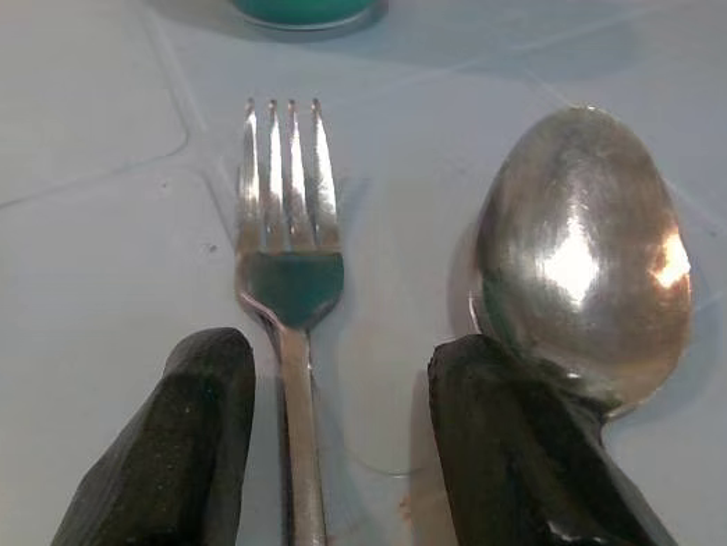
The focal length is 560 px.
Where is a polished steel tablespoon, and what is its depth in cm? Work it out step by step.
Location: (578, 251)
Opposite edges: (491, 187), (691, 320)
Span in the image = sqrt((691 - 491)**2 + (320 - 187)**2) = 240 px
Physical span ~ 4.5 cm
Depth = focal length * physical span / span in the image = 560 * 4.5 / 240 = 10.5 cm
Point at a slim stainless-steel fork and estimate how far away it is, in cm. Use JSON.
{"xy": [287, 237], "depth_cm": 12.6}
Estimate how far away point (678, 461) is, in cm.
9.7
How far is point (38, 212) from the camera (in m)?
0.131
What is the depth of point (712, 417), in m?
0.103
